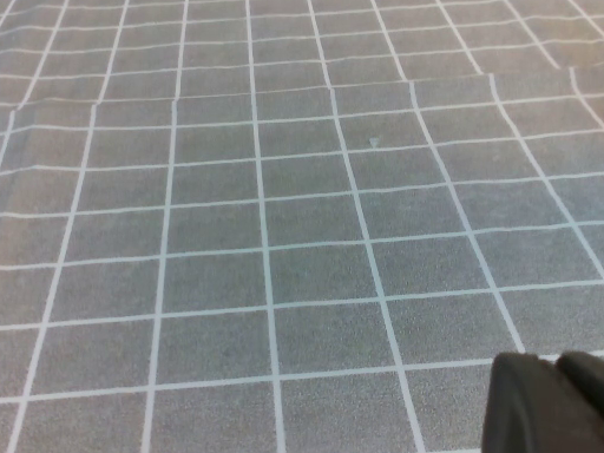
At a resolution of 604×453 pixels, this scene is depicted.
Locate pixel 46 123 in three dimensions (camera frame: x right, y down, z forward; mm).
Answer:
(-151, -61, 423)

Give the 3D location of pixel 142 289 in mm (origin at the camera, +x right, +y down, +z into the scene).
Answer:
(-71, 28, 316)

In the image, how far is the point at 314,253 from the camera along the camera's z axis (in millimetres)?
338

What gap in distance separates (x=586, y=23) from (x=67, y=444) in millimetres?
464

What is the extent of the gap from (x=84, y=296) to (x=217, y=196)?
9.2cm

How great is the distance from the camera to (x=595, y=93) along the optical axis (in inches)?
17.83

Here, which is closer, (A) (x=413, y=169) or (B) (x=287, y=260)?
(B) (x=287, y=260)

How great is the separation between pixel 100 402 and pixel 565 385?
205 mm

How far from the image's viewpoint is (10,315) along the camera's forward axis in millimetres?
302

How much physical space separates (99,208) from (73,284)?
2.27 inches

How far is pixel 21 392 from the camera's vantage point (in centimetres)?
26.9

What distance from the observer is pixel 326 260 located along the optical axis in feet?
1.09

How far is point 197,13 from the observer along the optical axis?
21.71 inches

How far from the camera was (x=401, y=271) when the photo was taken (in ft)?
1.07

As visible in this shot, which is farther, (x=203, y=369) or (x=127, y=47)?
(x=127, y=47)

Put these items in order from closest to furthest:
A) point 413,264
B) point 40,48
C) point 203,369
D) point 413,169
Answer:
point 203,369
point 413,264
point 413,169
point 40,48

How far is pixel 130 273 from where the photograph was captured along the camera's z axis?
0.33m

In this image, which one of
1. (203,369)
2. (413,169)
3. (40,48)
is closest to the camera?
(203,369)

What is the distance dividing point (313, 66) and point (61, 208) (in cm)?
20.5

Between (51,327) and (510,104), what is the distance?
29.7cm

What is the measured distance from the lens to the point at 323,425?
0.855 feet

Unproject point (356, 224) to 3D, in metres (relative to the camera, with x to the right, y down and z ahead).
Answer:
(0.027, -0.001, 0.355)
